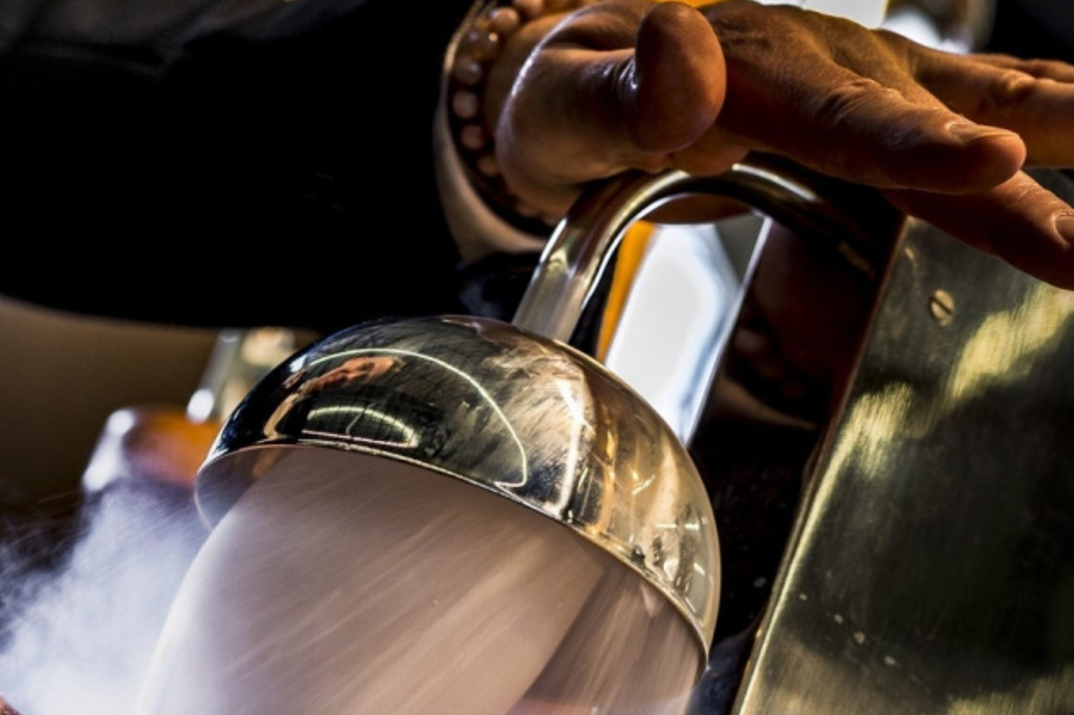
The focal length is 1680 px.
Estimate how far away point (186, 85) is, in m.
0.550
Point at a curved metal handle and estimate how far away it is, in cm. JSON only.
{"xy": [630, 205], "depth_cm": 38.1}
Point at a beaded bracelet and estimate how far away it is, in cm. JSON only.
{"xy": [477, 74], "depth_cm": 47.2}
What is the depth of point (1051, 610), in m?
0.462
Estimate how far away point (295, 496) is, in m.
0.341
